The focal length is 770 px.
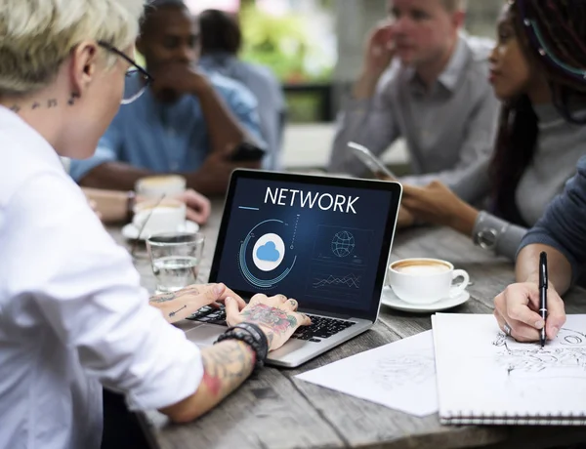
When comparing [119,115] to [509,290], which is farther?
[119,115]

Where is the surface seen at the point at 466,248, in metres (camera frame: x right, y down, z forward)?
(0.41, 0.06, 1.81)

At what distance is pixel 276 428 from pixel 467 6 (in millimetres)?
4308

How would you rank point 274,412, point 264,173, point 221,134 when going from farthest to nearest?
point 221,134, point 264,173, point 274,412

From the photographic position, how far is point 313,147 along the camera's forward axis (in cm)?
485

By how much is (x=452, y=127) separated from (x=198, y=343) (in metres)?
2.03

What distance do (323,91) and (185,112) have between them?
2.27m

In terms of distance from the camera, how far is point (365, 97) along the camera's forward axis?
3105 mm

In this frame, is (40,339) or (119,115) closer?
(40,339)

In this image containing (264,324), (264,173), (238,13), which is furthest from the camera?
(238,13)

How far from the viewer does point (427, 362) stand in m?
1.08

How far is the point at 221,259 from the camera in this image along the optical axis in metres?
1.37

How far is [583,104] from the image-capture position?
187cm

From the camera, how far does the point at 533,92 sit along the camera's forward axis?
199 centimetres

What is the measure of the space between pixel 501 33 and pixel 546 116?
0.91ft

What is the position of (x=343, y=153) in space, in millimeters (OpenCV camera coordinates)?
(197, -277, 3012)

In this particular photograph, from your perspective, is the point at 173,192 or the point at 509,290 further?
the point at 173,192

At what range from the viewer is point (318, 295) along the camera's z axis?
127 centimetres

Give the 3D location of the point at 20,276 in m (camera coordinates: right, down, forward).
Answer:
(-0.31, 0.06, 0.87)

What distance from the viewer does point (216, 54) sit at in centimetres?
405

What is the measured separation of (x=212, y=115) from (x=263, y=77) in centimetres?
125

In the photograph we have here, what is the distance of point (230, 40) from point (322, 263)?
9.70ft

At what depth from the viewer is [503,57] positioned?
2.04 metres
